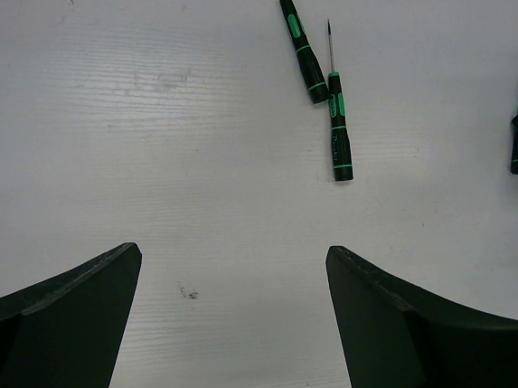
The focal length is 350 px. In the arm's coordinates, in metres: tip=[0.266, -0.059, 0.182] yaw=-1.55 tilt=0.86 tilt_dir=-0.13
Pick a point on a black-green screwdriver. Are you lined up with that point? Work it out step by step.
Black-green screwdriver: at (341, 143)
Spot straight below the gripper: (208, 224)
Offset right in the image ≈ 0.117 m
Offset up in the image ≈ 0.073 m
Image right, in the arm's axes = (cos(yaw), sin(yaw)) = (cos(-1.55), sin(-1.55)) = (0.021, -1.000)
Image up, in the arm's axes = (-sin(yaw), cos(yaw)) = (1.000, 0.021)
Move = offset right × image right + offset up × image up = 0.117 × (0.021, -1.000) + 0.073 × (1.000, 0.021) = (0.075, -0.115) m
Goal = tip + move = (0.266, -0.059) + (0.075, -0.115) = (0.341, -0.174) m
Length of the move = √(0.075² + (-0.115)²) = 0.137 m
Lined up (within 0.02 m)? 0.137 ≥ 0.02, so no
